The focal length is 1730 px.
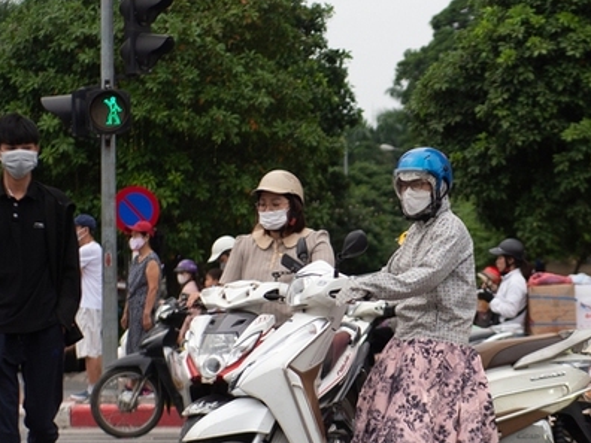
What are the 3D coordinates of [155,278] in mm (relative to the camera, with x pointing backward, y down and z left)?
(-15821, 517, 1270)

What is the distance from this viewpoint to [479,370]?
7.63m

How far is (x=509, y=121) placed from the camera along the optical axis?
26.3 meters

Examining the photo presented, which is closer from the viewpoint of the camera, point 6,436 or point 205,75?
point 6,436

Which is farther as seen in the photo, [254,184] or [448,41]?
[448,41]

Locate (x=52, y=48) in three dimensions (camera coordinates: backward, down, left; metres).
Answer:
(-30.94, -3.07, 4.30)

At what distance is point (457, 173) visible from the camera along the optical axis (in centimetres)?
2720

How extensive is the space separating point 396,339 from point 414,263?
1.20ft

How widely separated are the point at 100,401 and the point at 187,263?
12.3ft

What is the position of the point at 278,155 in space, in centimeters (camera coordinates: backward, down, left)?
(-3324, -126, 33)

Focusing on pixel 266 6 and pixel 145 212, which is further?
pixel 266 6

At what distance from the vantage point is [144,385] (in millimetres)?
13997

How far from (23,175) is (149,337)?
6259mm

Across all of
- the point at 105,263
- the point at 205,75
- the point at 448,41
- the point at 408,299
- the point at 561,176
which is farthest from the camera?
the point at 448,41

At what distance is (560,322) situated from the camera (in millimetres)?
16329

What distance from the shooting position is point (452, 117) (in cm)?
2727

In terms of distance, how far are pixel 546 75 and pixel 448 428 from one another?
19.5 m

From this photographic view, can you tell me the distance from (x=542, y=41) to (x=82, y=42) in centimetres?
900

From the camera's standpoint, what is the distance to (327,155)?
122ft

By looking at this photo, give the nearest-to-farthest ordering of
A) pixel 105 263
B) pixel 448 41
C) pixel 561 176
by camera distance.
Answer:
pixel 105 263
pixel 561 176
pixel 448 41

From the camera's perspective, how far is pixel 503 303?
16.0 meters

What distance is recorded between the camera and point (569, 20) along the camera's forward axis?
26456 millimetres

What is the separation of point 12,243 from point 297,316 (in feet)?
4.25
